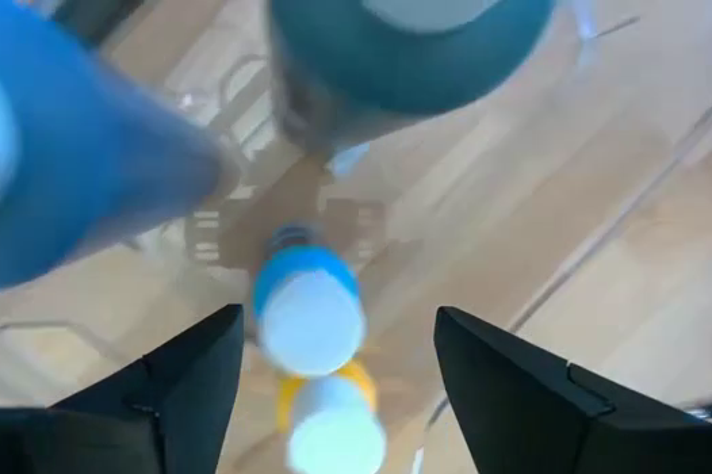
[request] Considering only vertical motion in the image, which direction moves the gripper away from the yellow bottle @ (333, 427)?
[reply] up
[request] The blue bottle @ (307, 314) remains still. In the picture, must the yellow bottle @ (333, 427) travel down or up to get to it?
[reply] up
